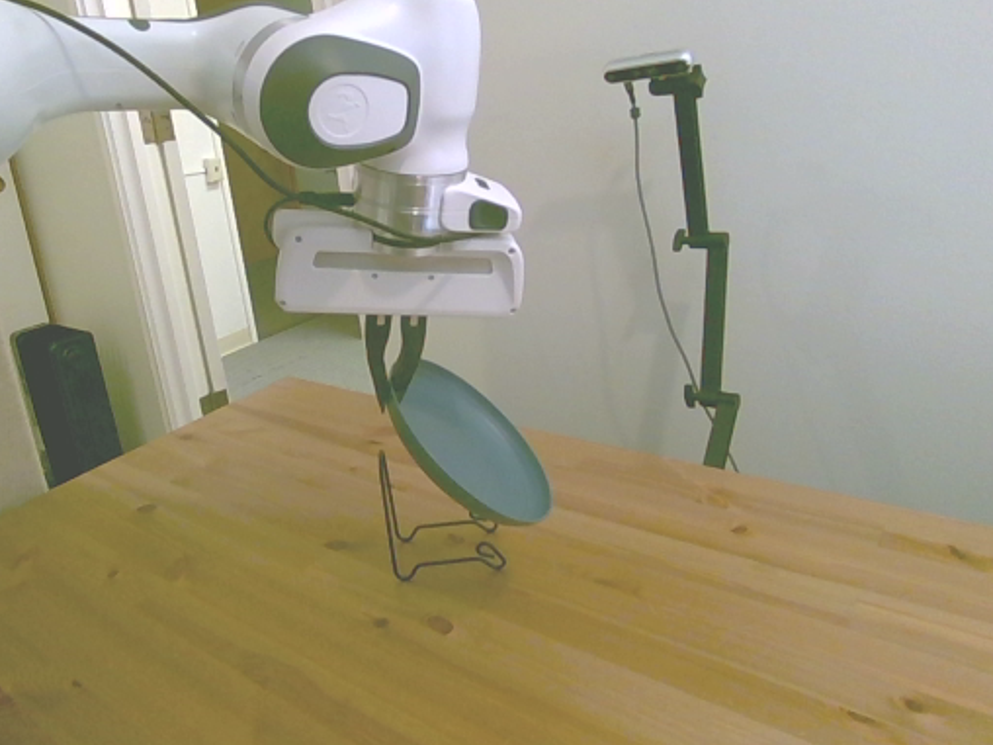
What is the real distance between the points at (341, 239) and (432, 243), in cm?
7.0
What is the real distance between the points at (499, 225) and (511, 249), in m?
0.026
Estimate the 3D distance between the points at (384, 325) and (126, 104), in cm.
25.6
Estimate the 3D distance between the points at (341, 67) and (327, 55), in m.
0.011
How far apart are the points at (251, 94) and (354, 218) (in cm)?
14.2
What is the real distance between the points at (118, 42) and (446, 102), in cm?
22.3
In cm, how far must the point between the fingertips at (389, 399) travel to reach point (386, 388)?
2.3
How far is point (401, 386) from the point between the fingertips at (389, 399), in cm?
2.5
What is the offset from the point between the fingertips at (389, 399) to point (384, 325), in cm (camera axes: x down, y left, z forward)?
-6.7, 0.4, -4.4
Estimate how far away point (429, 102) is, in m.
0.529
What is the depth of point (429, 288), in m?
0.617
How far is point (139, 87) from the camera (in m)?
0.535
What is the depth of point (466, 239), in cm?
59.1
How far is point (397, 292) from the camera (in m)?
0.616
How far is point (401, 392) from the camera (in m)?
0.664
